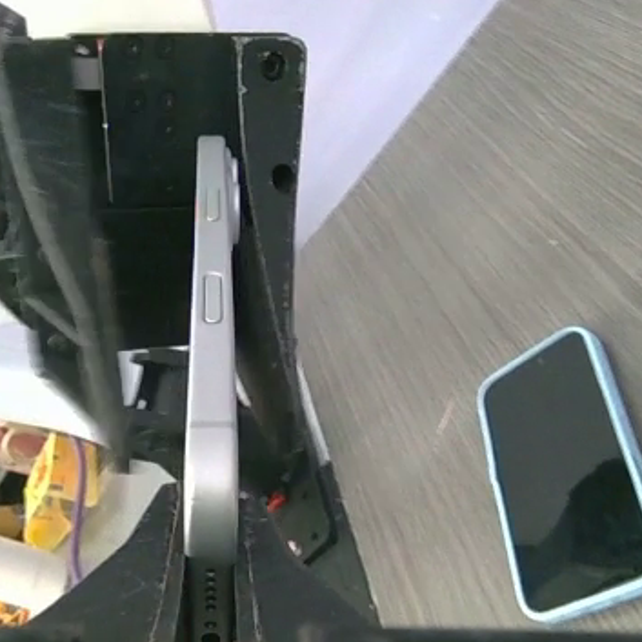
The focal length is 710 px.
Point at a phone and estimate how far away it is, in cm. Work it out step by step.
Location: (584, 530)
Endpoints: (495, 498), (638, 450)
Size in pixels = sqrt((638 - 495)**2 + (498 - 450)**2) = 151 px
Real size ~ 7.6 cm
Distance = focal length * real size / size in pixels = 710 * 7.6 / 151 = 35.7 cm
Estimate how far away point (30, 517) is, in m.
0.97
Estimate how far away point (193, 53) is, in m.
0.21
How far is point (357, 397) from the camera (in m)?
0.55
